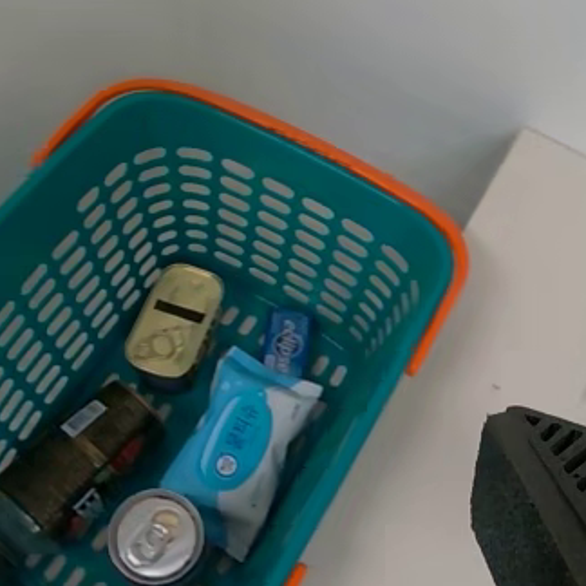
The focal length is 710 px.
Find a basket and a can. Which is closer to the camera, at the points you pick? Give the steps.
Basket: pixel (167, 172), depth ~ 53.9 cm
Can: pixel (154, 529), depth ~ 40.3 cm
Depths: 40.3 < 53.9
Closer to the camera: can
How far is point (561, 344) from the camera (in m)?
0.483
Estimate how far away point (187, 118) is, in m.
0.496
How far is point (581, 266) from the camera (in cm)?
50.8
